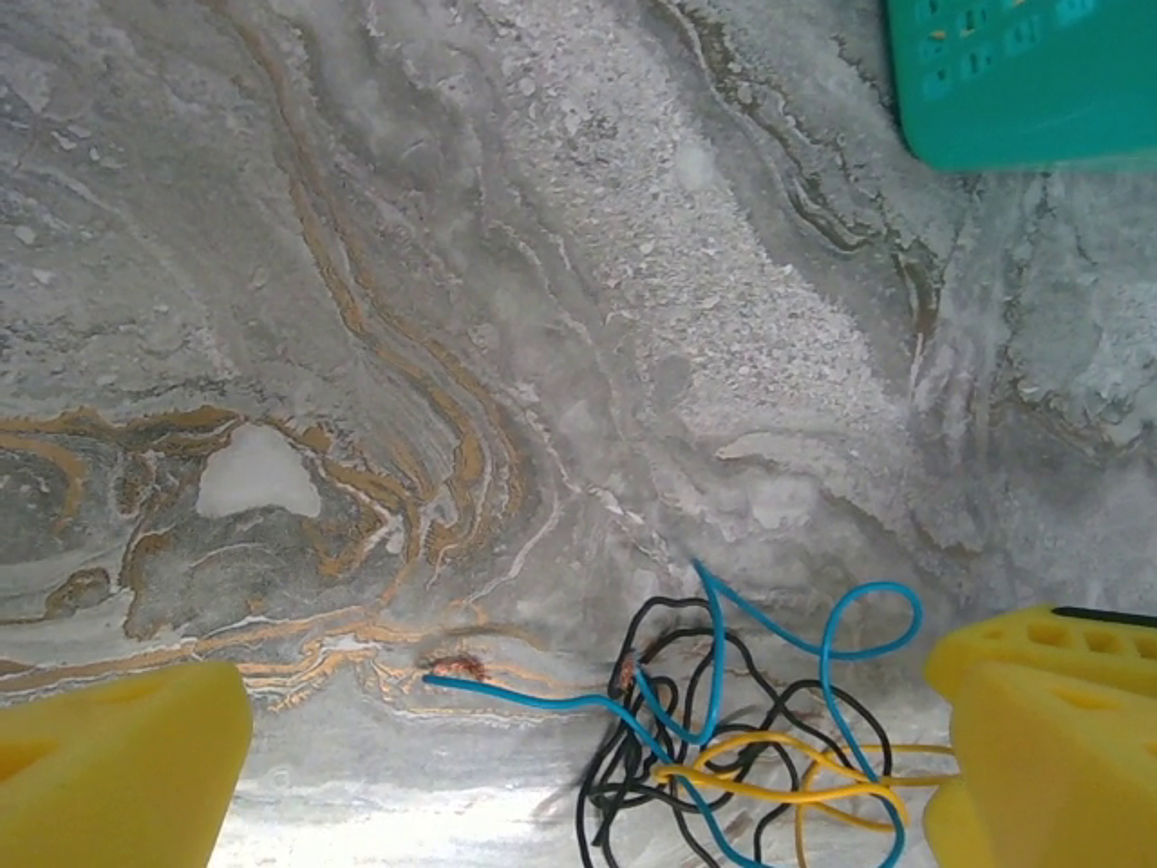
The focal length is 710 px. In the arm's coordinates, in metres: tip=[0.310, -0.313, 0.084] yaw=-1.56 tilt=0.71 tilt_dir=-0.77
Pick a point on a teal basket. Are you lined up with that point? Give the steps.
Teal basket: pixel (1022, 75)
Going straight down, the gripper lands at: (437, 611)
Gap right in the image ≈ 0.132 m
Gap up in the image ≈ 0.127 m
Image right, in the arm's axes = (cos(yaw), sin(yaw)) = (cos(-1.56), sin(-1.56)) = (0.011, -1.000)
Image up, in the arm's axes = (-sin(yaw), cos(yaw)) = (1.000, 0.011)
Move = gap right × image right + gap up × image up = 0.132 × (0.011, -1.000) + 0.127 × (1.000, 0.011) = (0.128, -0.131) m
New position = tip + move = (0.310, -0.313) + (0.128, -0.131) = (0.438, -0.444) m
Distance to move = √(0.128² + (-0.131)²) = 0.183 m
Lined up (within 0.02 m)? 0.183 ≥ 0.02, so no
